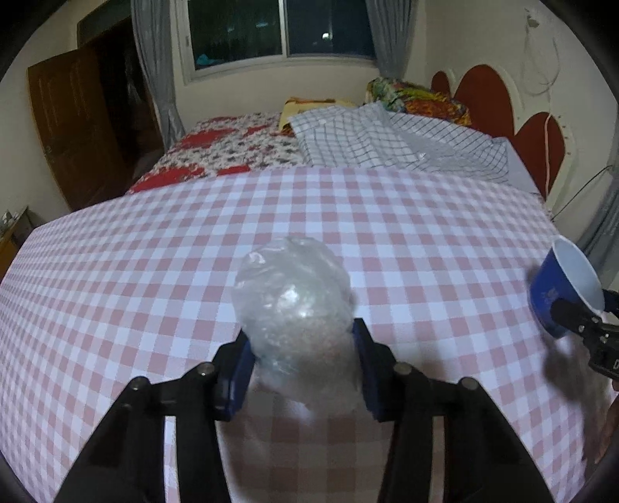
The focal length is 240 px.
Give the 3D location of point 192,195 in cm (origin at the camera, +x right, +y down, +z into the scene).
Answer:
(-13.5, -8.4, 26.0)

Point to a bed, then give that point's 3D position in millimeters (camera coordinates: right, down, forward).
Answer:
[231, 151], at (-326, -518, 973)

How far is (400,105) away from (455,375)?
1491 mm

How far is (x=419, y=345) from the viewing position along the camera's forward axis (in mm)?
128

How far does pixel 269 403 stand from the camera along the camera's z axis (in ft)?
0.366

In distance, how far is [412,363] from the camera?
0.398ft

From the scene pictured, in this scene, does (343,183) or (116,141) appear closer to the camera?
(343,183)

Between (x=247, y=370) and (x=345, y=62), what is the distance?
218.4cm

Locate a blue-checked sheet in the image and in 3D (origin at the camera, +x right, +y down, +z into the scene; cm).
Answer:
(371, 142), at (26.8, -47.0, 81.1)

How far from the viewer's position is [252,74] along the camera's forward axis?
1.431 meters

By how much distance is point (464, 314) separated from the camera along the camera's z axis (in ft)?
0.455

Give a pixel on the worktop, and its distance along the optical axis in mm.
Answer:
(387, 240), 192 mm

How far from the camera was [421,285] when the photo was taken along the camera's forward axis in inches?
6.27

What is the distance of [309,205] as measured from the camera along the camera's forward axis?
9.03 inches

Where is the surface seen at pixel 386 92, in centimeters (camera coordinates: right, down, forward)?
(54.1, -110.0, 115.6)

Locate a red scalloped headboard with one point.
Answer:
(487, 101)

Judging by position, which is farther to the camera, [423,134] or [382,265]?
[423,134]

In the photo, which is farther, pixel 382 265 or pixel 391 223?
pixel 391 223

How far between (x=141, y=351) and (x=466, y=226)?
12.28 inches

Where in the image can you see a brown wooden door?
(73, 128)

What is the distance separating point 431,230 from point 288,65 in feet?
6.534

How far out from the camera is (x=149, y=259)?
7.53 inches

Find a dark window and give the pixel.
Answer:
(282, 30)
